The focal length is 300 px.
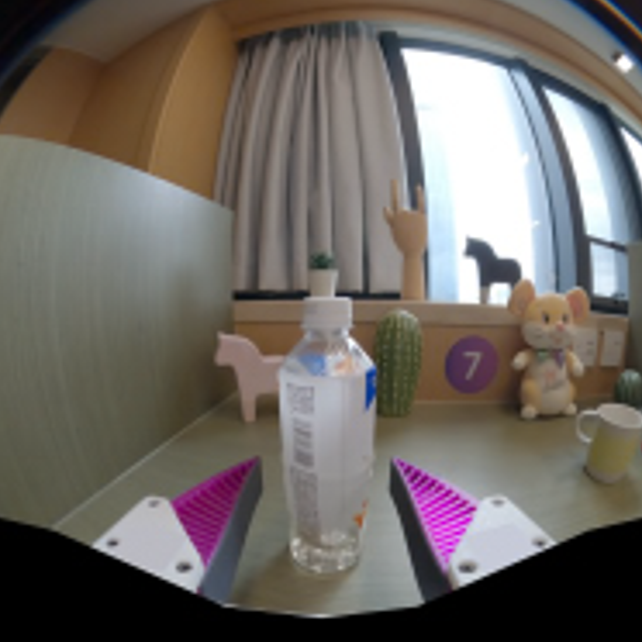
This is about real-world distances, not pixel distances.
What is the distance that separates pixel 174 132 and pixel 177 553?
1007mm

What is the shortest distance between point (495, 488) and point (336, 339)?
0.283 metres

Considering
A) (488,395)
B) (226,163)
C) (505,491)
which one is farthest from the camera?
(226,163)

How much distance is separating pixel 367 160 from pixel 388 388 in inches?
28.30

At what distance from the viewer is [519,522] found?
2.58 inches

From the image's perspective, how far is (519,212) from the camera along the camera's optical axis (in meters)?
1.068

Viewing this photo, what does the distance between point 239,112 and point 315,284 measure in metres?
0.877

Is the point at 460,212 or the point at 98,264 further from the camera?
the point at 460,212

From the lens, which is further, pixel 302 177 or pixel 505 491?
pixel 302 177

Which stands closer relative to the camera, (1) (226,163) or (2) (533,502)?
(2) (533,502)

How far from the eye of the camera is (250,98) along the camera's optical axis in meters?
0.898

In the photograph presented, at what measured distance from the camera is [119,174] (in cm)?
27.8

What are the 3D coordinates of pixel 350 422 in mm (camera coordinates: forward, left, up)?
(167, -17, -58)

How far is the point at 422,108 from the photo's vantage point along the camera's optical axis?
42.14 inches

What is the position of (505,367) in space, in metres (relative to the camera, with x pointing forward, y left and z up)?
(0.529, -0.378, -0.088)

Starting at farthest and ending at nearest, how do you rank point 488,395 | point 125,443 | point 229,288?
point 229,288 > point 488,395 > point 125,443

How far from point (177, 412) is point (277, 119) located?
3.016 feet

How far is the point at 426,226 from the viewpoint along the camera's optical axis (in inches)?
25.18

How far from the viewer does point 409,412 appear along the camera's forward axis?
1.687 feet

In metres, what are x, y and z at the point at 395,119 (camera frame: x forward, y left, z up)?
(0.867, -0.258, 0.722)

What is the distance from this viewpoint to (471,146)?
1063 millimetres

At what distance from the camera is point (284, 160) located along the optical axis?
85.4 centimetres

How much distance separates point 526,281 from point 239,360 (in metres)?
0.531
